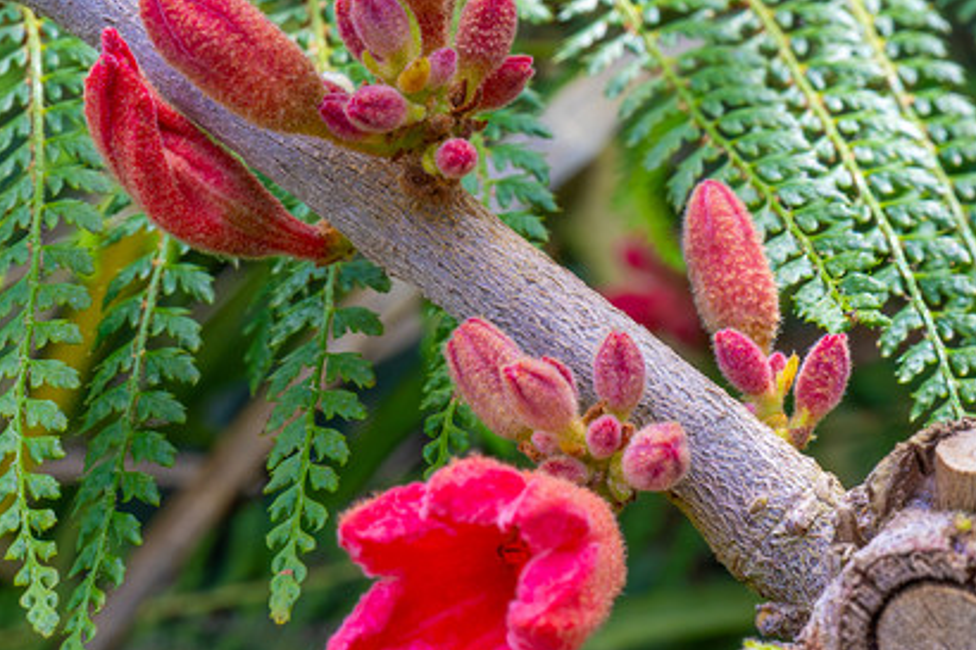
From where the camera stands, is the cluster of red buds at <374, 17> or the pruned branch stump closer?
The pruned branch stump

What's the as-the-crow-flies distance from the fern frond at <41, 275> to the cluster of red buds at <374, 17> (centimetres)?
6.0 centimetres

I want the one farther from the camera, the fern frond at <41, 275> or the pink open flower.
The fern frond

